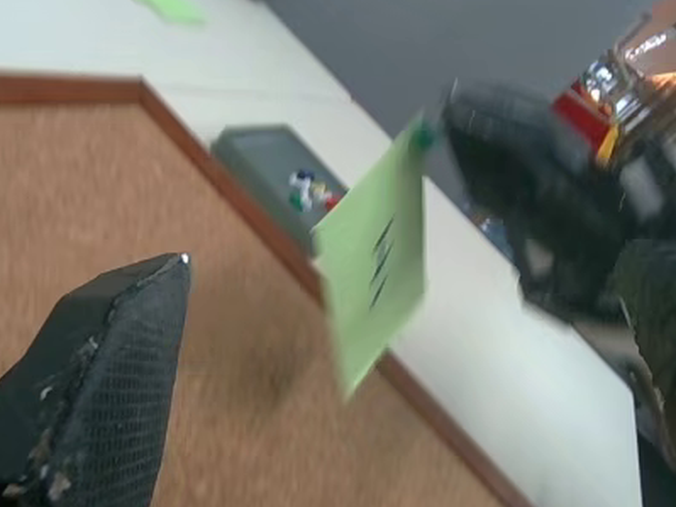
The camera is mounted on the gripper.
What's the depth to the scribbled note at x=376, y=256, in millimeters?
203

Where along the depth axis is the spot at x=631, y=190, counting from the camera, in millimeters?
200

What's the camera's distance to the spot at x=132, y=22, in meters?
0.428

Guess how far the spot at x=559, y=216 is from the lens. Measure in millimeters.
187

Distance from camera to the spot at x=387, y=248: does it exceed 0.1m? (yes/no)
yes

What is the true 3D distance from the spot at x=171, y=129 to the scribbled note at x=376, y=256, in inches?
6.3

